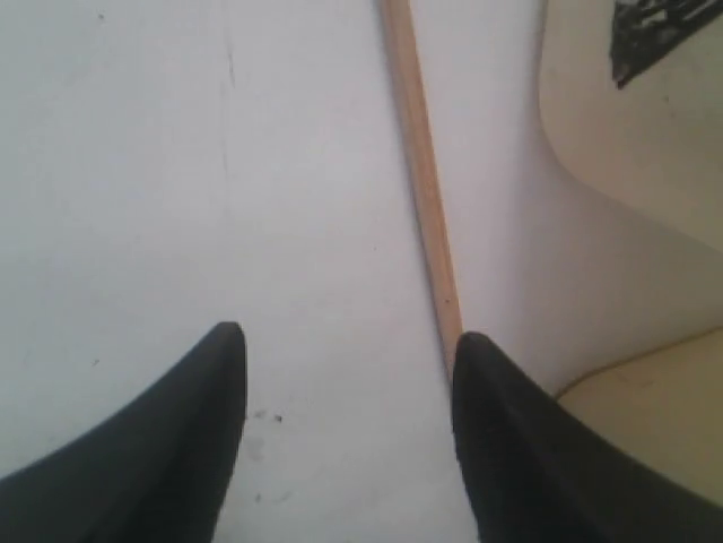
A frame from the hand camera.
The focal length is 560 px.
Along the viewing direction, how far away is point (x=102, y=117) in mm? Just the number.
135
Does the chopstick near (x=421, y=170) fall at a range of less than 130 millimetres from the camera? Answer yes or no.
no
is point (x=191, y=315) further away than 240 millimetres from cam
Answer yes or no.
no
